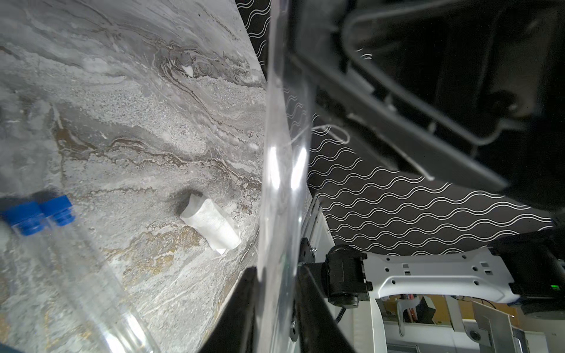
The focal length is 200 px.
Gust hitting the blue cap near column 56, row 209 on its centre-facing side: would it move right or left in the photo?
Left.
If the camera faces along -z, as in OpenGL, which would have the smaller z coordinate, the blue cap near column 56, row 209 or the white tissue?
The white tissue.
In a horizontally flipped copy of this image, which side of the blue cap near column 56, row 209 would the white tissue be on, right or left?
Left.
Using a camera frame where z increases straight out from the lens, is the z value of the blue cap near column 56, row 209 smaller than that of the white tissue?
Yes.
